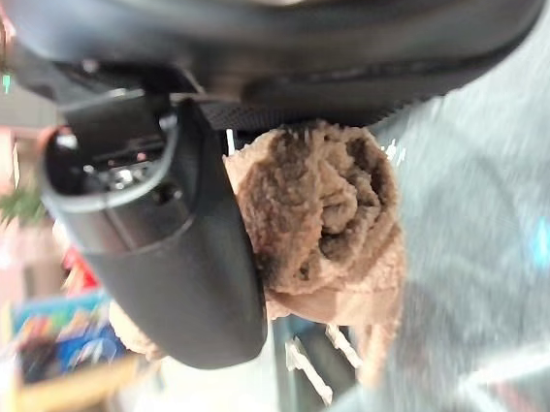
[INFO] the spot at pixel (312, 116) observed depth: 6.7 centimeters.
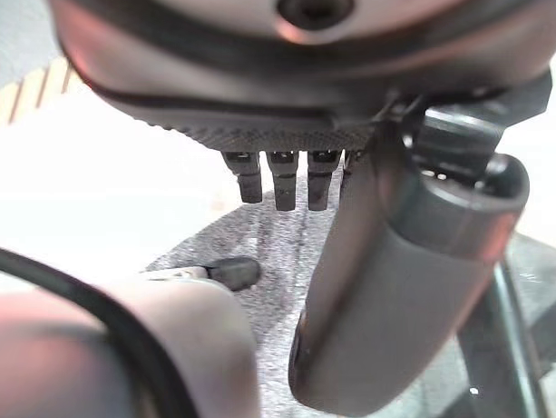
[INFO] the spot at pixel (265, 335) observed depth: 57.1 centimeters.
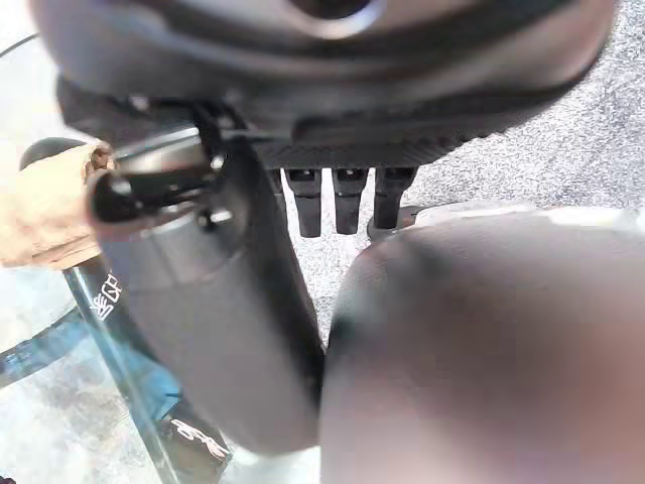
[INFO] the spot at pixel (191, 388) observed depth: 7.2 centimeters.
